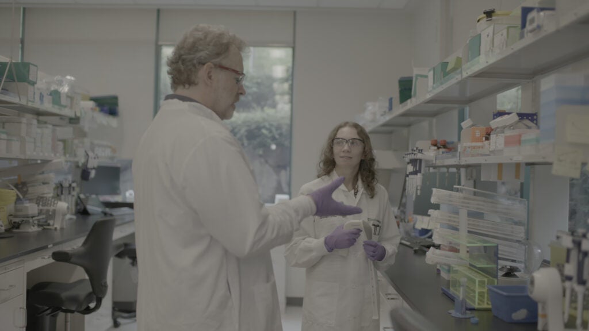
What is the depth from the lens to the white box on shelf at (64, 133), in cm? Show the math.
Edge pixels: (55, 132), (73, 132)
Actual size parallel to the image plane ≈ 16.8 cm
Size in pixels = 73 − 55 = 18 px
Focal length ≈ 460 px
Depth = focal length × actual size ÷ size in pixels = 460 × 16.8 ÷ 18 = 429.3 cm
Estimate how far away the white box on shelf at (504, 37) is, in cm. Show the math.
Edge pixels: (492, 46), (520, 28)
Actual size parallel to the image plane ≈ 11.3 cm
Size in pixels = √((520 − 492)² + (46 − 28)²) = 33 px
Depth = focal length × actual size ÷ size in pixels = 460 × 11.3 ÷ 33 = 157.5 cm
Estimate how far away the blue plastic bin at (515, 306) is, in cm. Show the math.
Edge pixels: (490, 304), (537, 304)
Actual size parallel to the image plane ≈ 15.4 cm
Size in pixels = 537 − 490 = 47 px
Depth = focal length × actual size ÷ size in pixels = 460 × 15.4 ÷ 47 = 150.7 cm
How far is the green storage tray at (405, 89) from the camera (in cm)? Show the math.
Edge pixels: (403, 76), (403, 103)
Actual size parallel to the image plane ≈ 18.8 cm
Size in pixels = 103 − 76 = 27 px
Depth = focal length × actual size ÷ size in pixels = 460 × 18.8 ÷ 27 = 320.3 cm
